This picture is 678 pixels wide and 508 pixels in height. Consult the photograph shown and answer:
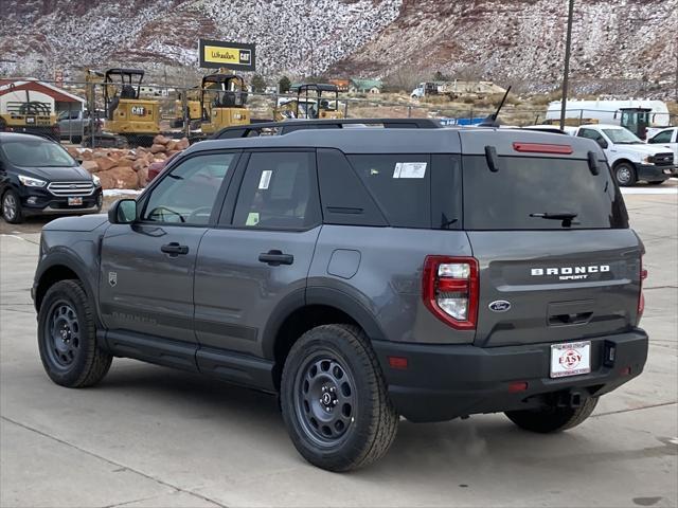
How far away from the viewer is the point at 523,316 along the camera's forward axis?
5258 millimetres

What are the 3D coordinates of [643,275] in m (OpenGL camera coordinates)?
(1.83, -0.13, -6.03)

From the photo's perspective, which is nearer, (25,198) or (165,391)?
(165,391)

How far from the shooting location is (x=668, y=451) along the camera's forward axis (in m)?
6.40

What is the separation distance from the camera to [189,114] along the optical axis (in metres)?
40.1

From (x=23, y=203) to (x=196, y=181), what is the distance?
13034mm

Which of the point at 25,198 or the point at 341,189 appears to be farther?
the point at 25,198

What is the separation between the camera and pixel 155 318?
22.2 ft

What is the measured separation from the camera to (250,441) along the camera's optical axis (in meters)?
6.24

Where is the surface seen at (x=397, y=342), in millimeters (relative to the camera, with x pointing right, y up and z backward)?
(306, -460, -5230)

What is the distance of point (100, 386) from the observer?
7.63 metres

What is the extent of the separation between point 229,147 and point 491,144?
1.92 metres

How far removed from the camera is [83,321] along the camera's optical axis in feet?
24.1

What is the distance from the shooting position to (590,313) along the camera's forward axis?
558cm

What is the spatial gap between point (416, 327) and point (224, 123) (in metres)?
34.1

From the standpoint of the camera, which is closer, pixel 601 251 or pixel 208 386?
pixel 601 251

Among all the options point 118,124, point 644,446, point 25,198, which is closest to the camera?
point 644,446

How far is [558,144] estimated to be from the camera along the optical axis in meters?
5.79

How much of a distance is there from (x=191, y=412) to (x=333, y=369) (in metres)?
1.67

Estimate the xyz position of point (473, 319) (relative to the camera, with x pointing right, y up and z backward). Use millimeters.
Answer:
(682, -332, -5121)

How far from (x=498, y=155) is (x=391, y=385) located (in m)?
1.38

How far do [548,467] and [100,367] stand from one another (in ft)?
11.0

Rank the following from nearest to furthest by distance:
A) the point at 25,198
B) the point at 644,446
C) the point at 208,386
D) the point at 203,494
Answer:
the point at 203,494
the point at 644,446
the point at 208,386
the point at 25,198
